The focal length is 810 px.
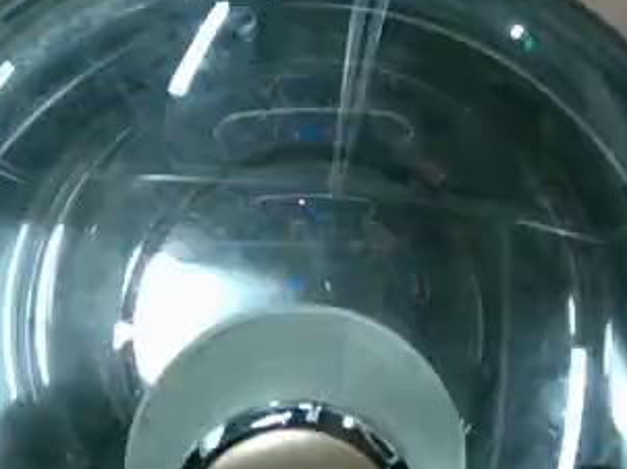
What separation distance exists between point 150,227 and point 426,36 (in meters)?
0.086

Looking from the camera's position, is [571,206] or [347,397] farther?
[571,206]

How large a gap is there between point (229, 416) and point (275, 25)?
10.4 cm

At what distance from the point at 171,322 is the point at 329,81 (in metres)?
0.075

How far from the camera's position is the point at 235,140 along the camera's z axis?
0.692 feet

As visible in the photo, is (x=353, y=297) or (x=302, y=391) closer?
(x=302, y=391)

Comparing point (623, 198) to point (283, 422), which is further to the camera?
point (623, 198)

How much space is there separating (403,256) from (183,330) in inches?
2.38

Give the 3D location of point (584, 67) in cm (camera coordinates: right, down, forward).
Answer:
(6.4, -4.0, 18.5)

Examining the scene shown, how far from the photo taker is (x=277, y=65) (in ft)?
0.672

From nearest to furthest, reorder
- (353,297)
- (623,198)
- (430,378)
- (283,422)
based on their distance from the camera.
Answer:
(283,422), (430,378), (623,198), (353,297)

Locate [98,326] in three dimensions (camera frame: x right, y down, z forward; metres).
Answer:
(-0.056, 0.024, 0.217)

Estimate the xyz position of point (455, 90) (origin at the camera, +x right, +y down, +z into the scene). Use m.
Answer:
(0.036, -0.036, 0.201)

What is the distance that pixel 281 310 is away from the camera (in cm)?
15.2

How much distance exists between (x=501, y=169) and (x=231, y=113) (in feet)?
0.232

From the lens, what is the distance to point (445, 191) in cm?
20.9

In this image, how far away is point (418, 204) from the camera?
21.1 cm

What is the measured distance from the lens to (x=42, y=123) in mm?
205

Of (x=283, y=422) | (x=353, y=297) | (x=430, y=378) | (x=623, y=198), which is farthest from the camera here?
(x=353, y=297)

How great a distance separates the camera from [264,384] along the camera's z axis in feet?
0.453

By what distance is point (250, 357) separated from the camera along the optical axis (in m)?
0.144

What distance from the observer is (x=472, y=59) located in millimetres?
195

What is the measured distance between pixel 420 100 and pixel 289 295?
0.200ft
